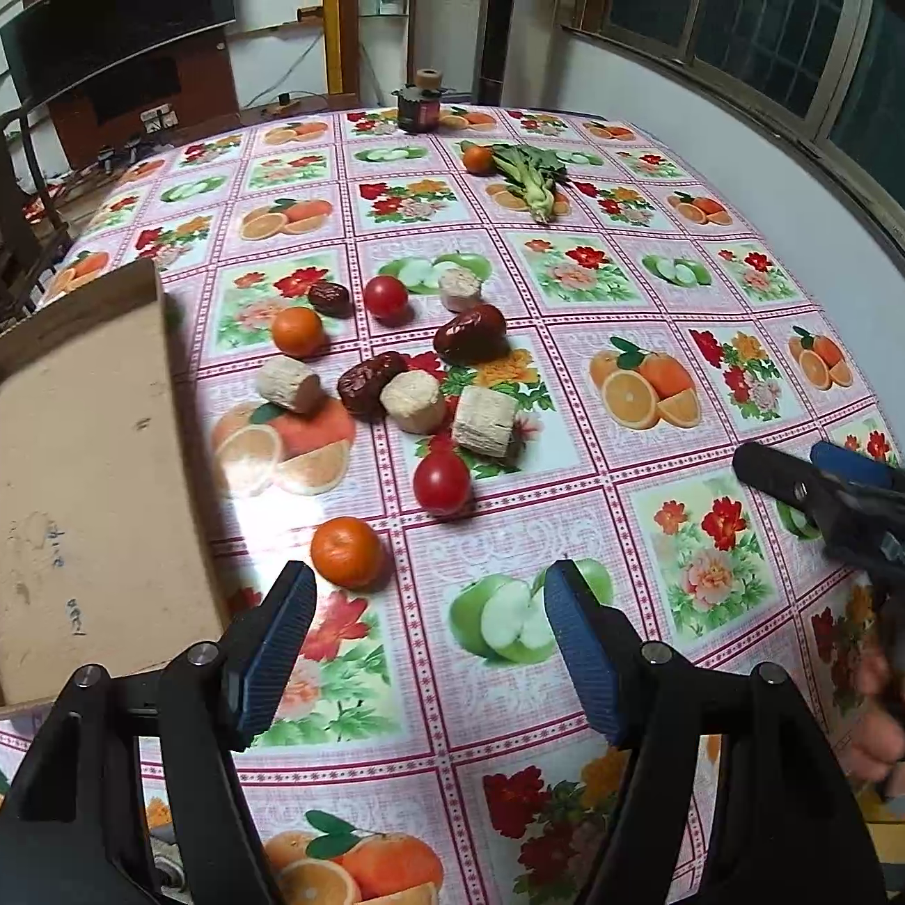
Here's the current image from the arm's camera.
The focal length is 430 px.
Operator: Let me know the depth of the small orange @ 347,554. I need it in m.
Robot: 0.187 m
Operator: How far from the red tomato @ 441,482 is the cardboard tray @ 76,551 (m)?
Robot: 0.224 m
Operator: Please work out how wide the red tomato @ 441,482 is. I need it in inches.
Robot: 1.1 in
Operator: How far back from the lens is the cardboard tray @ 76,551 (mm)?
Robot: 190 mm
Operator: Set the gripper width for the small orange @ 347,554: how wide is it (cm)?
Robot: 3.5 cm
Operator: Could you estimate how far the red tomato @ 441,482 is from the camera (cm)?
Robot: 20.7 cm
